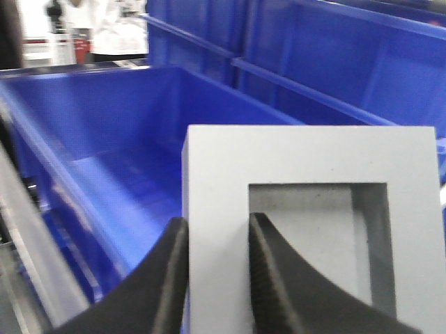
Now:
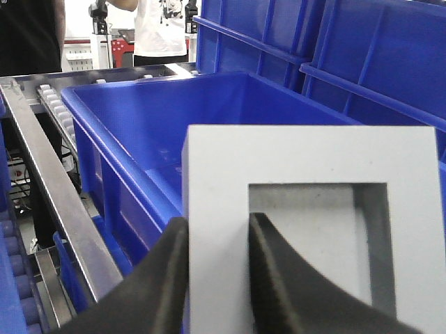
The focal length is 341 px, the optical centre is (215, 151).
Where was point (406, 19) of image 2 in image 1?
[315, 16]
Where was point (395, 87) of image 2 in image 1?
[311, 77]
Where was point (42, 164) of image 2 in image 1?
out of view
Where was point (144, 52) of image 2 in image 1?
[101, 50]
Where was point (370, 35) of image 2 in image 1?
[288, 31]
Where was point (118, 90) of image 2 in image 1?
[53, 83]
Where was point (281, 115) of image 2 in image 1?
[212, 104]
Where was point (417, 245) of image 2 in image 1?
moved
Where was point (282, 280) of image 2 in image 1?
on the gripper
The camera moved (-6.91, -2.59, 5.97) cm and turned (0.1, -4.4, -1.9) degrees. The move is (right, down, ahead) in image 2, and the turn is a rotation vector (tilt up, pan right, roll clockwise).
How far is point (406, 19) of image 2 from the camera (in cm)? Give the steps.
In image 1: (315, 16)
Lens distortion: small
Corrected for the turn = (315, 16) rotated by (-0.1, 4.4, 1.9) degrees = (349, 17)
Parallax in x = 349 - 406 = -57 px
Pixels from centre = 349 - 215 = 134 px
Depth = (focal length · move right - pixels from centre · move ahead) / parallax = (341 · (-6.91) - 134 · 5.97) / (-57) = (-2356.31 - 799.98) / (-57) = -3156.29 / (-57) = 55.4 cm
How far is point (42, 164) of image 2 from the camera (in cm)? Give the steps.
In image 1: out of view, so can't triangulate
Depth by eye ≈ 57.2 cm
